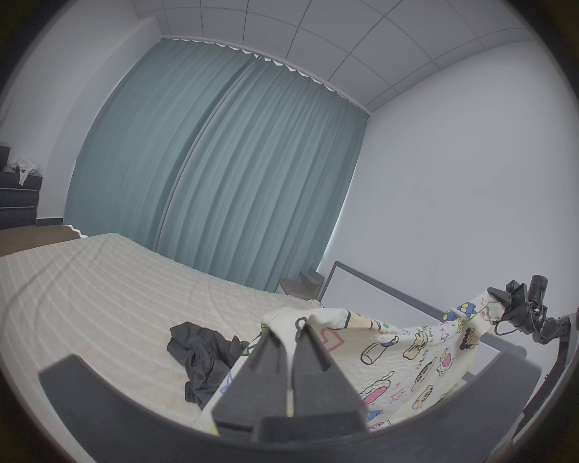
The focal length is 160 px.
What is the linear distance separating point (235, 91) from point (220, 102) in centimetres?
22.1

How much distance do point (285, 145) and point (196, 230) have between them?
122.6 cm

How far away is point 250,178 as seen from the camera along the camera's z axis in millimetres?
1436

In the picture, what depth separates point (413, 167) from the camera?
3.075ft

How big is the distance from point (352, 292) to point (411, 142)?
1346 millimetres

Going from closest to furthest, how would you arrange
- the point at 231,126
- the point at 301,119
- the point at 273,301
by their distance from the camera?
the point at 273,301 → the point at 231,126 → the point at 301,119

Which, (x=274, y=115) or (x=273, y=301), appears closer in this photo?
(x=273, y=301)

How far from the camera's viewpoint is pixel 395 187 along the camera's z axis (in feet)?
3.533

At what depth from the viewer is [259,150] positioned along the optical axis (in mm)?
1448

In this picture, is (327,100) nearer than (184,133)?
No

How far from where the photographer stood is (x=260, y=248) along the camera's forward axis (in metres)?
1.543

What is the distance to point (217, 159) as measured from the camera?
4.382 feet

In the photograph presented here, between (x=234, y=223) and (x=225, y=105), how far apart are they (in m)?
1.245

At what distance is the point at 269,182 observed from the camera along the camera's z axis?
149.6cm

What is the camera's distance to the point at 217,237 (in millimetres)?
1409

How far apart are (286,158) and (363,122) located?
4.239ft

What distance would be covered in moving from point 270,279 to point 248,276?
0.812 ft

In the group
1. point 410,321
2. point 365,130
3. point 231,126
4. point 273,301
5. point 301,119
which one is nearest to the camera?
point 410,321

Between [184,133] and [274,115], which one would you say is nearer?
[184,133]

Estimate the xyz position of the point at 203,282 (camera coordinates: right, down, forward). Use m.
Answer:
(-0.595, 0.356, 0.973)

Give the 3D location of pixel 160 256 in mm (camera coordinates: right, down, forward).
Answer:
(-1022, 195, 1019)

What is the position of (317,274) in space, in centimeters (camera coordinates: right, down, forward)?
(30.3, 45.1, 159.6)

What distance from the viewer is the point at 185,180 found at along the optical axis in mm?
1266
